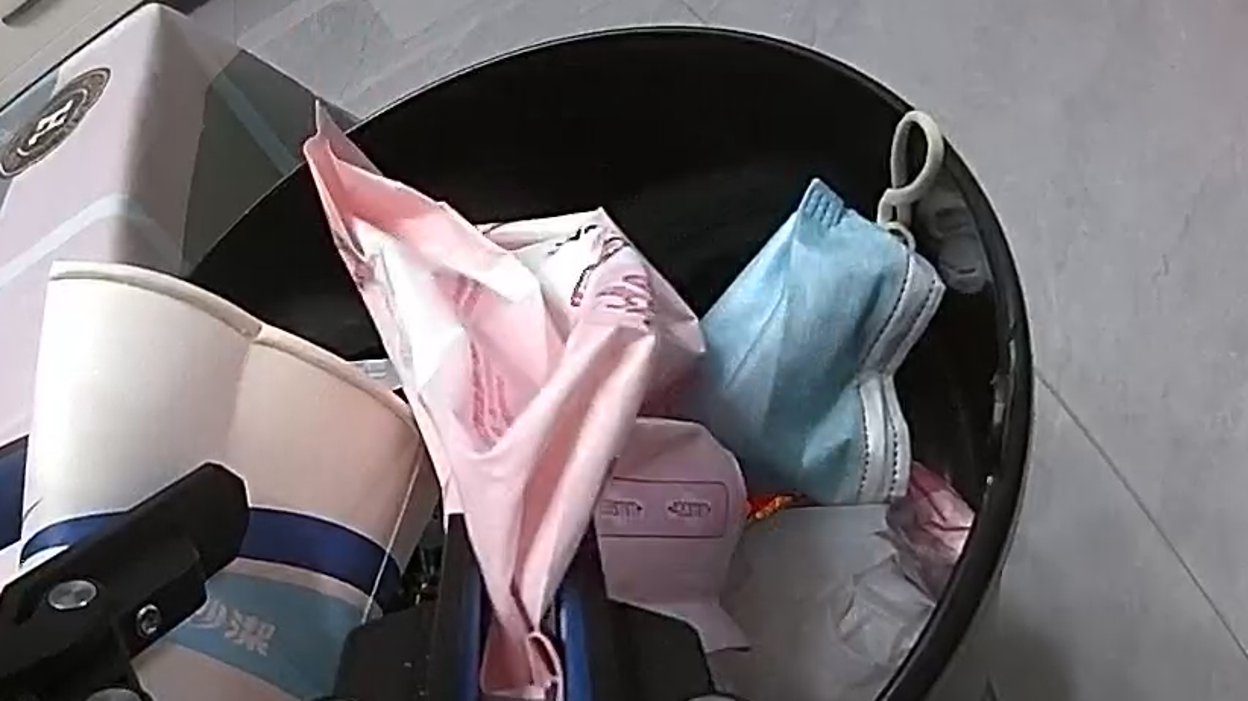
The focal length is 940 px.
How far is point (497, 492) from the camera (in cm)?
11.3
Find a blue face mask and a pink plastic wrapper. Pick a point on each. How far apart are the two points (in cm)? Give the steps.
Blue face mask: at (831, 302), depth ~ 19.6 cm
Pink plastic wrapper: at (527, 454), depth ~ 11.5 cm
Gap across the image ~ 6.8 cm
Depth gap = 19.6 - 11.5 = 8.1 cm
Total distance = sqrt(gap across the image**2 + depth gap**2) = sqrt(6.8**2 + 8.1**2) = 10.6 cm
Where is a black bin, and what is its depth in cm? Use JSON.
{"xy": [696, 131], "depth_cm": 24.3}
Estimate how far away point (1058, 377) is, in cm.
56.7
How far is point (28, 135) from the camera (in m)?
0.46
